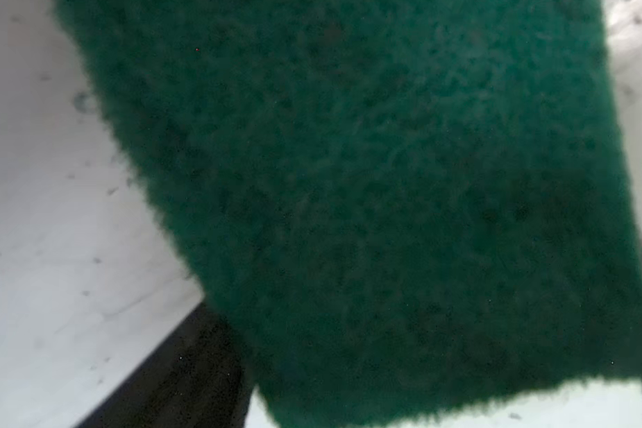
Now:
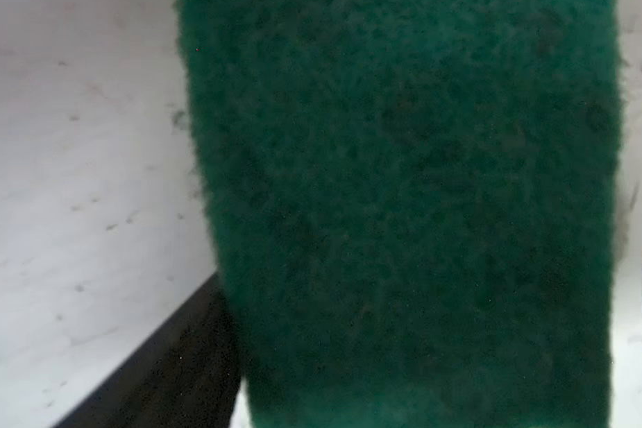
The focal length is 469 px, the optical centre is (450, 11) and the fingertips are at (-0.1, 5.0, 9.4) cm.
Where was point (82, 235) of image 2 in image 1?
[86, 204]
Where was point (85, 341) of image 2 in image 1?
[117, 314]
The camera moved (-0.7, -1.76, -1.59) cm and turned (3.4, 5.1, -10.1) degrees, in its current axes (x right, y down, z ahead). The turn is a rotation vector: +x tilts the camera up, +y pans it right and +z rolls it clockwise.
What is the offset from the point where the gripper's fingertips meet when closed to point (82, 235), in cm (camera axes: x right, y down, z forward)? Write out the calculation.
Same point in image 1: (86, 204)
Lens distortion: small
With the camera's turn undone = (86, 204) rotated by (-3.4, -5.1, 10.1) degrees = (-31, 176)
Parallax in x = -31 - 82 = -113 px
Pixels from centre = -31 - 450 = -481 px
Depth = (focal length × move right - pixels from centre × move ahead) / parallax = (469 × (-0.7) - (-481) × (-1.59)) / (-113) = (-328.3 - 764.79) / (-113) = -1093.09 / (-113) = 9.7 cm
Right of the camera ≈ -7.6 cm
Down from the camera ≈ 4.3 cm
From the fingertips = (right, down, depth) - fingertips = (-7.6, 4.3, 9.7) - (-0.1, 5.0, 9.4) = (-7.5, -0.7, 0.3) cm
Between the fingers? no
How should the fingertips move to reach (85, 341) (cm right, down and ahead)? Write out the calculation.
Same point in image 1: (117, 314)
Lens distortion: small
With the camera's turn undone = (117, 314) rotated by (-3.4, -5.1, 10.1) degrees = (-24, 305)
Parallax in x = -24 - 85 = -109 px
Pixels from centre = -24 - 450 = -474 px
Depth = (focal length × move right - pixels from centre × move ahead) / parallax = (469 × (-0.7) - (-474) × (-1.59)) / (-109) = (-328.3 - 753.66) / (-109) = -1081.96 / (-109) = 9.9 cm
Right of the camera ≈ -7.7 cm
Down from the camera ≈ 6.6 cm
From the fingertips = (right, down, depth) - fingertips = (-7.7, 6.6, 9.9) - (-0.1, 5.0, 9.4) = (-7.6, 1.6, 0.5) cm
Between the fingers? no
